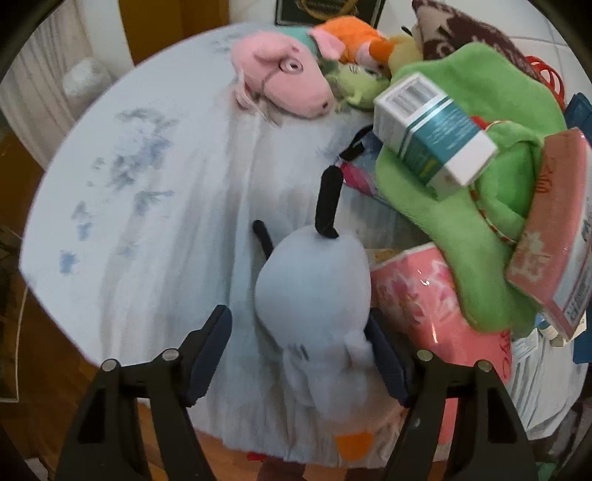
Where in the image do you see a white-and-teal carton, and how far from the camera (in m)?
[433,129], 0.072 m

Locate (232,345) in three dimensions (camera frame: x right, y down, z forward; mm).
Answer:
(-37, 57, 122)

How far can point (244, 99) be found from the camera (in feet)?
0.582

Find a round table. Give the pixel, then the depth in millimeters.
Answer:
(148, 192), 156 millimeters

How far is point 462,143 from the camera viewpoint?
6.9 cm

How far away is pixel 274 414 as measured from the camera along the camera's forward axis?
10.8cm

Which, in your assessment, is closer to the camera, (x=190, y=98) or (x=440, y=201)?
(x=440, y=201)

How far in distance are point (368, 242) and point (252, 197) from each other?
0.288 ft

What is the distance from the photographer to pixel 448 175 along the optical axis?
0.076 meters

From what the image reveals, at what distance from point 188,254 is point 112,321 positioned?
7.8cm

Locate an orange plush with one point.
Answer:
(355, 40)

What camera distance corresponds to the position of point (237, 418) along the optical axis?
0.105 m

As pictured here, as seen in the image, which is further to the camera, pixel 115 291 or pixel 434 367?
pixel 115 291

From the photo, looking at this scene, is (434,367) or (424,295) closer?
(434,367)

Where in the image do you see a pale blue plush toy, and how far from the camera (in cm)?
[314, 292], 8.0 cm

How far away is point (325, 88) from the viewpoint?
17.4 centimetres

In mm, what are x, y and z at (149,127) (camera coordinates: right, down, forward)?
(-161, -135, 187)

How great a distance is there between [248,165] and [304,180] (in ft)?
0.150

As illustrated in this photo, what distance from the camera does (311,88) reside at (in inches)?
6.57

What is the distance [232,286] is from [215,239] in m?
0.034

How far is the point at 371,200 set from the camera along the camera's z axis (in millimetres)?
166
